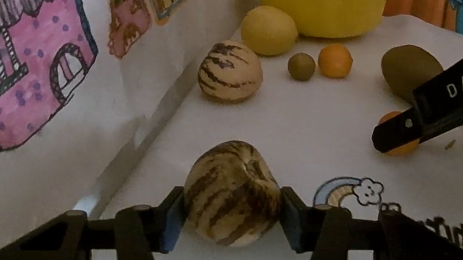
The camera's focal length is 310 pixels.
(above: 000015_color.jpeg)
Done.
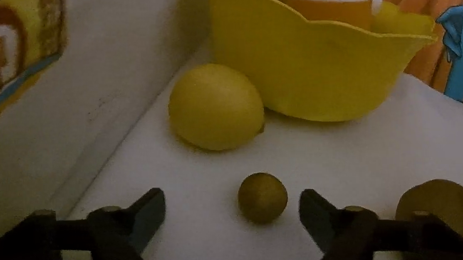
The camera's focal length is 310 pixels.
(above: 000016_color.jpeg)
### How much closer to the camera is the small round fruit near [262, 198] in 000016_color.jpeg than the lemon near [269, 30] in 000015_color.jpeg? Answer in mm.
158 mm

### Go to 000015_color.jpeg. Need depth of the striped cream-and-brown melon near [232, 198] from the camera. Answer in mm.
approx. 122 mm

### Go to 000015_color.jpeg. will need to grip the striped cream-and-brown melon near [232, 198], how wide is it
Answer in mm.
approx. 44 mm

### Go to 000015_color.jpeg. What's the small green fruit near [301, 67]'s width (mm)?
approx. 27 mm

